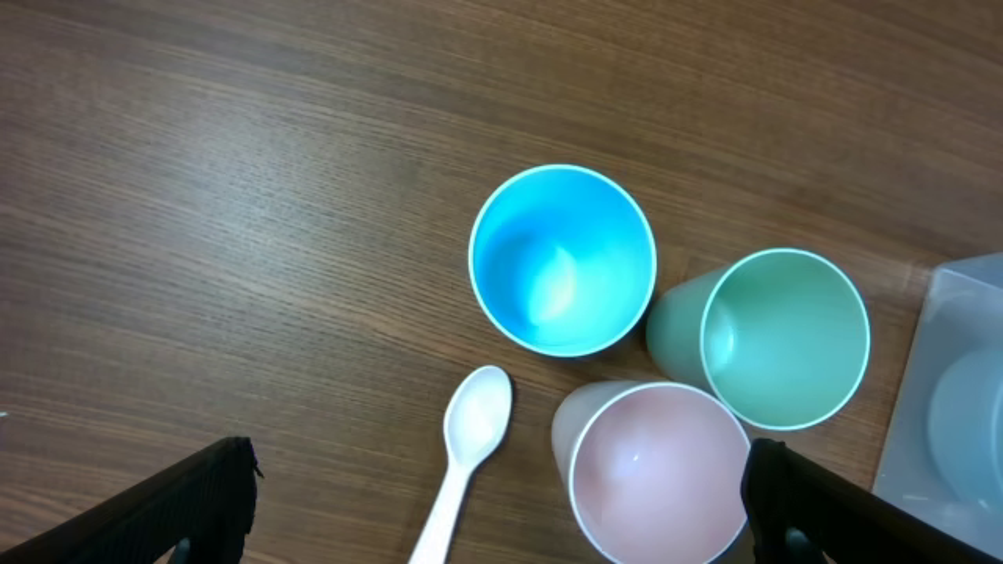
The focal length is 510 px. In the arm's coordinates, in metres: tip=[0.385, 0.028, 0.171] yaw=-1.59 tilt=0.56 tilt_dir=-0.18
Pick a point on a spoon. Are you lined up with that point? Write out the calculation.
Spoon: at (478, 409)
Going straight down, the gripper lands at: (465, 378)
Offset right in the picture ~ 0.007 m
Offset up in the picture ~ -0.016 m
Picture right, in the arm's axes = (cos(yaw), sin(yaw)) = (cos(-1.59), sin(-1.59)) = (-0.019, -1.000)
Picture up, in the arm's axes = (-sin(yaw), cos(yaw)) = (1.000, -0.019)
Move = offset right * picture right + offset up * picture up = 0.007 * (-0.019, -1.000) + (-0.016) * (1.000, -0.019) = (-0.016, -0.007) m
New position = tip + move = (0.385, 0.028) + (-0.016, -0.007) = (0.369, 0.021) m
Length of the move = sqrt((-0.016)**2 + (-0.007)**2) = 0.017 m
Lined up (within 0.02 m)? 0.017 < 0.02, so yes
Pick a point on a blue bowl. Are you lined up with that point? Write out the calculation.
Blue bowl: at (561, 242)
Going straight down, the gripper lands at: (465, 378)
Offset right in the picture ~ 0.052 m
Offset up in the picture ~ 0.074 m
Picture right, in the arm's axes = (cos(yaw), sin(yaw)) = (cos(-1.59), sin(-1.59)) = (-0.019, -1.000)
Picture up, in the arm's axes = (-sin(yaw), cos(yaw)) = (1.000, -0.019)
Move = offset right * picture right + offset up * picture up = 0.052 * (-0.019, -1.000) + 0.074 * (1.000, -0.019) = (0.073, -0.053) m
New position = tip + move = (0.385, 0.028) + (0.073, -0.053) = (0.458, -0.025) m
Length of the move = sqrt(0.073**2 + (-0.053)**2) = 0.090 m
Lined up (within 0.02 m)? 0.090 >= 0.02, so no
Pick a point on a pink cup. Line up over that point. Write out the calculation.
Pink cup: at (618, 469)
Going straight down, the gripper lands at: (465, 378)
Offset right in the picture ~ 0.080 m
Offset up in the picture ~ -0.045 m
Picture right, in the arm's axes = (cos(yaw), sin(yaw)) = (cos(-1.59), sin(-1.59)) = (-0.019, -1.000)
Picture up, in the arm's axes = (-sin(yaw), cos(yaw)) = (1.000, -0.019)
Move = offset right * picture right + offset up * picture up = 0.080 * (-0.019, -1.000) + (-0.045) * (1.000, -0.019) = (-0.047, -0.079) m
New position = tip + move = (0.385, 0.028) + (-0.047, -0.079) = (0.338, -0.051) m
Length of the move = sqrt((-0.047)**2 + (-0.079)**2) = 0.092 m
Lined up before the move (within 0.02 m)? 0.092 >= 0.02, so no
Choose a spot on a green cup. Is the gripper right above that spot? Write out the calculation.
Green cup: at (757, 328)
Going straight down, the gripper lands at: (465, 378)
Offset right in the picture ~ 0.157 m
Offset up in the picture ~ 0.028 m
Picture right, in the arm's axes = (cos(yaw), sin(yaw)) = (cos(-1.59), sin(-1.59)) = (-0.019, -1.000)
Picture up, in the arm's axes = (-sin(yaw), cos(yaw)) = (1.000, -0.019)
Move = offset right * picture right + offset up * picture up = 0.157 * (-0.019, -1.000) + 0.028 * (1.000, -0.019) = (0.025, -0.158) m
New position = tip + move = (0.385, 0.028) + (0.025, -0.158) = (0.410, -0.130) m
Length of the move = sqrt(0.025**2 + (-0.158)**2) = 0.160 m
Lined up (within 0.02 m)? 0.160 >= 0.02, so no
